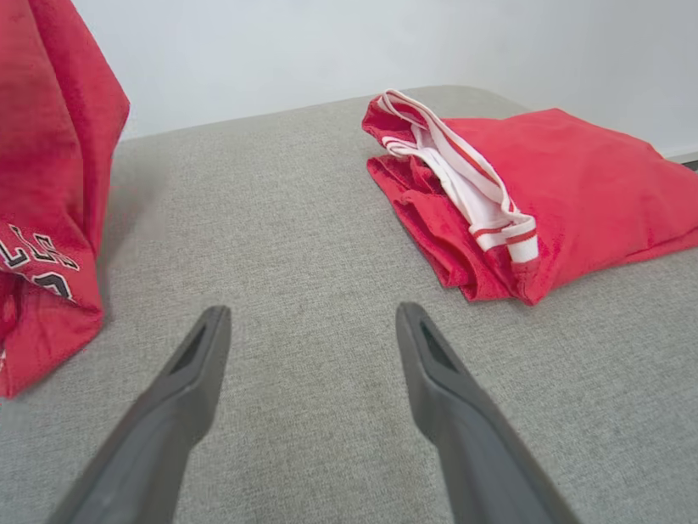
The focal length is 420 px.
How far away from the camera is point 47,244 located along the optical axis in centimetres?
20.2

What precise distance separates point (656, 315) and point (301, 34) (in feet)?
1.816

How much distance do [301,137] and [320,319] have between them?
222mm

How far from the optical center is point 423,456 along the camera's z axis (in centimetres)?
16.2

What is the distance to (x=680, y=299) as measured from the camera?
21.5 cm

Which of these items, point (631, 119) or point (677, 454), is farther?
point (631, 119)

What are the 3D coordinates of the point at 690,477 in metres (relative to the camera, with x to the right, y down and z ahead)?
(0.134, 0.084, 0.156)

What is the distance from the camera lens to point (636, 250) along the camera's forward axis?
0.751 feet

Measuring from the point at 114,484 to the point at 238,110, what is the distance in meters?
0.629

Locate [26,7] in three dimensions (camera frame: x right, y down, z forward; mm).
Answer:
(-141, -112, 181)

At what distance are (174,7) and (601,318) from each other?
58.7cm

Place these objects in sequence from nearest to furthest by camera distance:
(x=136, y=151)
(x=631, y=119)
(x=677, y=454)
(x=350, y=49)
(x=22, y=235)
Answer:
1. (x=677, y=454)
2. (x=22, y=235)
3. (x=136, y=151)
4. (x=350, y=49)
5. (x=631, y=119)

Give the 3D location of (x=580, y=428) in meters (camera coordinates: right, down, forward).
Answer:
(0.097, 0.069, 0.170)

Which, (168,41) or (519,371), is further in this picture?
(168,41)

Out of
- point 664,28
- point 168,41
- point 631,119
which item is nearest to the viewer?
point 168,41

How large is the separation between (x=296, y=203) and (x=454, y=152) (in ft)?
0.344

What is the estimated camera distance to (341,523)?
0.146m

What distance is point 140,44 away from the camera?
1.794ft

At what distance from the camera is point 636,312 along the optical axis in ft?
0.689

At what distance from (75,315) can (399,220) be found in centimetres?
18.9

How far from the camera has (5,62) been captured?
0.174m

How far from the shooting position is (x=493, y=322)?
0.681 ft

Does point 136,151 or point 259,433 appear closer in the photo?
point 259,433
